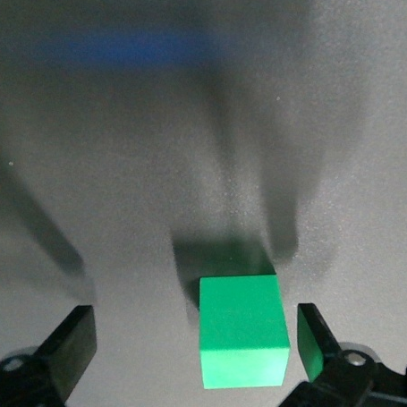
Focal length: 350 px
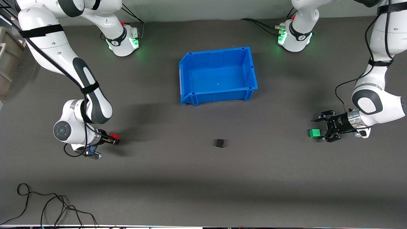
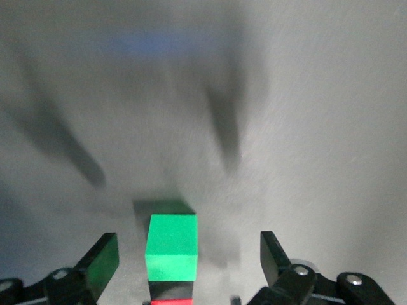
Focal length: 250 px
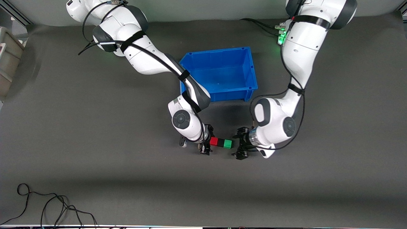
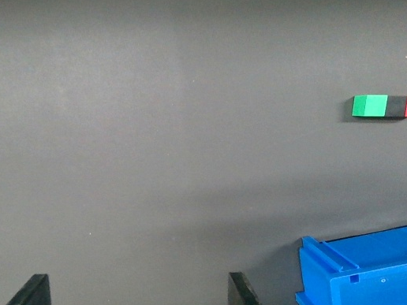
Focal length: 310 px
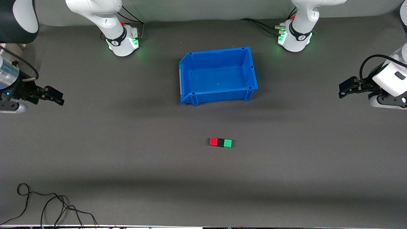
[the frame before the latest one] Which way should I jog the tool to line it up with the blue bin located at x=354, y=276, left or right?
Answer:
right
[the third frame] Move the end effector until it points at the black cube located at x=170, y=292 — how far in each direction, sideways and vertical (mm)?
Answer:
left: 16 mm, down: 41 mm
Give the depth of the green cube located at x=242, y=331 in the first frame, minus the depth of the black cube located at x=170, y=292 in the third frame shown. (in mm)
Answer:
-46 mm
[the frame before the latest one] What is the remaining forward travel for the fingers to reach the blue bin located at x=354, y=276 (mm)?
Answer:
265 mm
